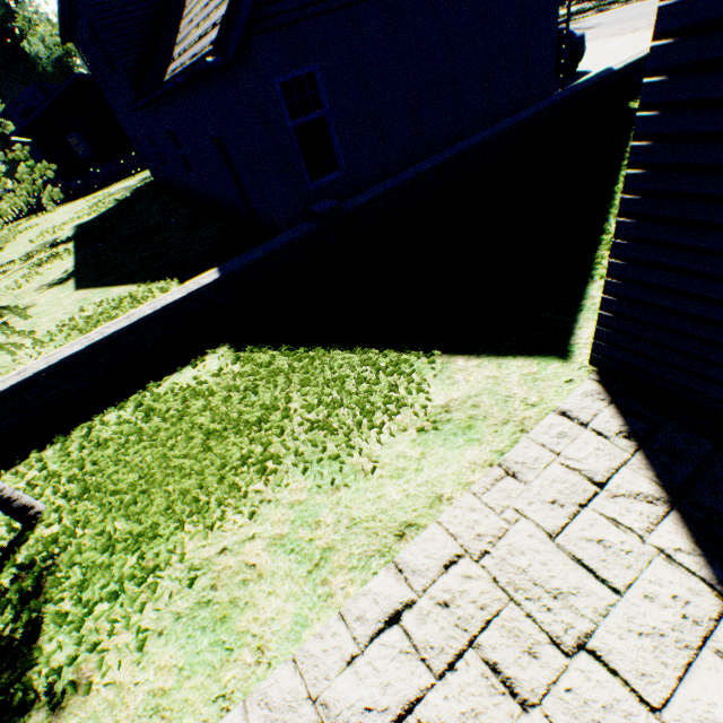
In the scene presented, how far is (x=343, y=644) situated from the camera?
8.00 ft

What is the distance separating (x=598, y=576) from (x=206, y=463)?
11.9 feet

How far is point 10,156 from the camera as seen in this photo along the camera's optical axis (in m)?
2.87

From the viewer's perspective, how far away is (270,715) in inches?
89.2

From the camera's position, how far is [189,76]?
678cm

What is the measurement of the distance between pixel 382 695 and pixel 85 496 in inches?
149

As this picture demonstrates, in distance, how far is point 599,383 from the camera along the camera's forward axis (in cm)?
342

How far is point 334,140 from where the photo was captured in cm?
805

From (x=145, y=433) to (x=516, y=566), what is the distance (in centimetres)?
435

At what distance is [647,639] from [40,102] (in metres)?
74.2

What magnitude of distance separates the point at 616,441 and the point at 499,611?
65.5 inches

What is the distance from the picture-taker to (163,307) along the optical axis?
5.55m

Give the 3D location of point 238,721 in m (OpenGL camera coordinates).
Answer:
(-0.77, -2.27, -2.29)

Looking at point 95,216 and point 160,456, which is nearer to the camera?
point 160,456

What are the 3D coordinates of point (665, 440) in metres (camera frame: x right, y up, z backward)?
(2.42, -0.63, -2.88)

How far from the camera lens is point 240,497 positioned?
3486 millimetres

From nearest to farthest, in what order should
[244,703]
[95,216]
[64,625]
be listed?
[244,703] → [64,625] → [95,216]

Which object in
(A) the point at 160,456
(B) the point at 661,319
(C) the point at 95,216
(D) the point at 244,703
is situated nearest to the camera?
(D) the point at 244,703

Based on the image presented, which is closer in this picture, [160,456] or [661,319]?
[661,319]

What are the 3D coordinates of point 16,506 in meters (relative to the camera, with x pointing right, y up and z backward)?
(-3.62, -1.52, -3.79)

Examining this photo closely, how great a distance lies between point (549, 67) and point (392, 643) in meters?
14.4

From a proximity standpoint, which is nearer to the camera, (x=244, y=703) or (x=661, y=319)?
(x=244, y=703)

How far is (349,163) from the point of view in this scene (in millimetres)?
8430
